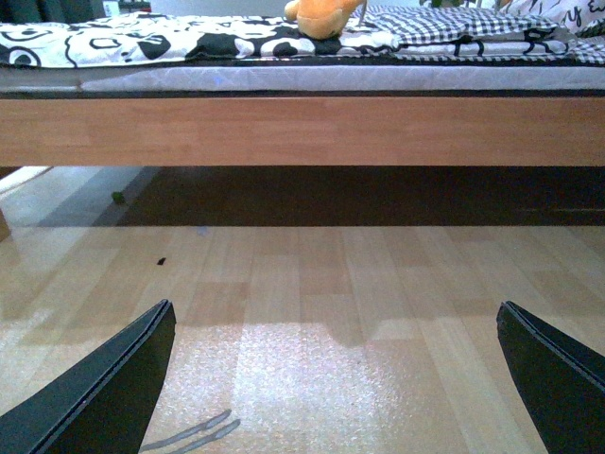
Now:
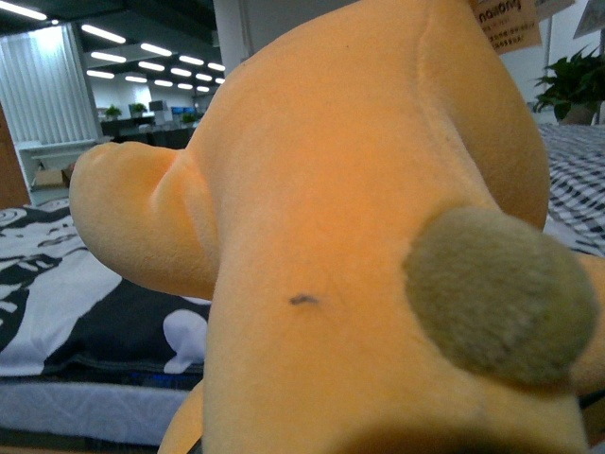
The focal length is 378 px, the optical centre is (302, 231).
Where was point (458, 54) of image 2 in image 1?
out of view
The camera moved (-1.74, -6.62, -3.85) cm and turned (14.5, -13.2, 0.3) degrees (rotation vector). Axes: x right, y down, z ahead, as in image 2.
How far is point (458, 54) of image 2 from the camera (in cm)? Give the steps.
Same point in image 1: out of view, so can't triangulate
Estimated depth ≈ 9.6 cm
